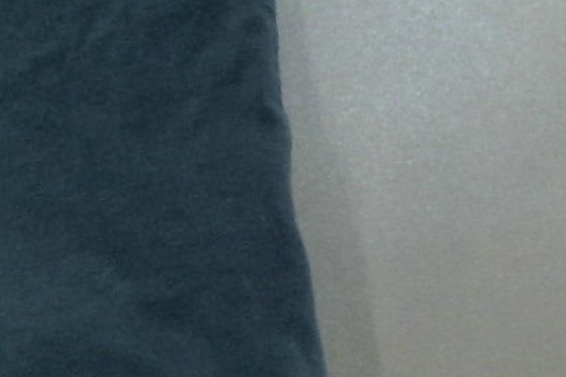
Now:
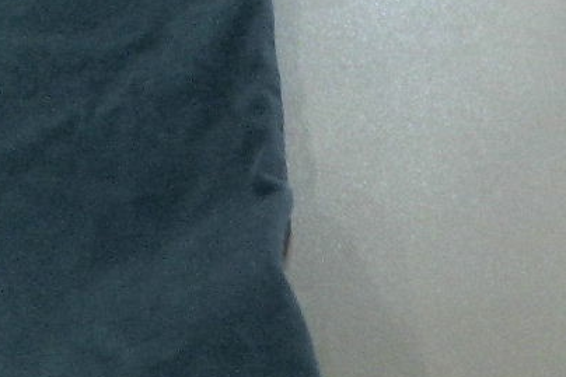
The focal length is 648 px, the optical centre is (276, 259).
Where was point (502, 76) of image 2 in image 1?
out of view
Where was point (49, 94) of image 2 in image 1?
[39, 21]
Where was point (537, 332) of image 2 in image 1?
[537, 258]
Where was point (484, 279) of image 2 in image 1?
[483, 205]
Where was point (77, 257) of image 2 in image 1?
[67, 185]
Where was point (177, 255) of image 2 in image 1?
[167, 182]
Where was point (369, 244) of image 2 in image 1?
[364, 170]
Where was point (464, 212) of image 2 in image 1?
[464, 136]
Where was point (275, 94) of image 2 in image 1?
[270, 15]
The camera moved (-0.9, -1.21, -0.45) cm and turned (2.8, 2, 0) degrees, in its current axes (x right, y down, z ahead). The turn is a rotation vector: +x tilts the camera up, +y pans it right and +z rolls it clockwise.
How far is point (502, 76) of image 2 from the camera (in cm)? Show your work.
Same point in image 1: out of view, so can't triangulate
Depth by eye ≈ 20.8 cm
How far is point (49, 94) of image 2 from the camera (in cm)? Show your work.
Same point in image 1: (39, 21)
Lens distortion: small
Corrected for the turn = (39, 21) rotated by (-2.8, -2, 0) degrees = (17, 53)
Disparity in y = 53 - 94 = -41 px
Pixels from centre = 53 - 259 = -206 px
Depth = (focal length * move down - pixels from centre * move ahead) / disparity = (648 * (-1.21) - (-206) * (-0.45)) / (-41) = (-784.08 - 92.7) / (-41) = -876.78 / (-41) = 21.4 cm
